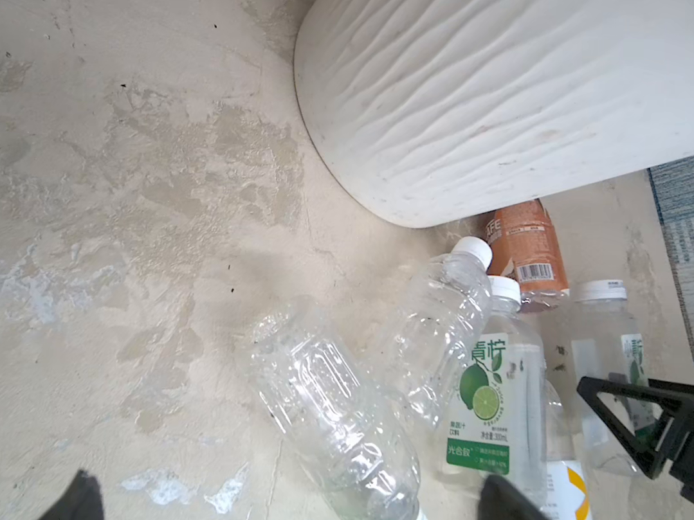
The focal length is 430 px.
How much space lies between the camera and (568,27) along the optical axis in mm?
199

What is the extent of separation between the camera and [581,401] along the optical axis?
45.8 cm

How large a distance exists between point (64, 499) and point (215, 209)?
216 mm

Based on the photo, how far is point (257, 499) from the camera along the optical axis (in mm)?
261

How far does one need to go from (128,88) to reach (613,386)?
1.459 ft

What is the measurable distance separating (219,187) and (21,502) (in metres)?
0.192

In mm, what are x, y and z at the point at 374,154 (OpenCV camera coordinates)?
(17, -70, 309)

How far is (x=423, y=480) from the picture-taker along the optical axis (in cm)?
34.7

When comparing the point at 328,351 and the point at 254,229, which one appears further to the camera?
the point at 254,229

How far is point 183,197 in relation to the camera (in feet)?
0.873

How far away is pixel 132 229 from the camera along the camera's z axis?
24.2 cm

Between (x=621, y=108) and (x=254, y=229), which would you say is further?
(x=254, y=229)

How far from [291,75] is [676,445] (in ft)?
1.285

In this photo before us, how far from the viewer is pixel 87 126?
23.7cm

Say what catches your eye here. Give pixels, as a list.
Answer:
- clear bottle (332, 429)

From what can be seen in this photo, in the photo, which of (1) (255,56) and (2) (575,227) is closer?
(1) (255,56)

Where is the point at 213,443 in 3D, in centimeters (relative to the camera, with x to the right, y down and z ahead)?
(-8.0, 10.1, 25.0)

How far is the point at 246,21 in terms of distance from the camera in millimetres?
324
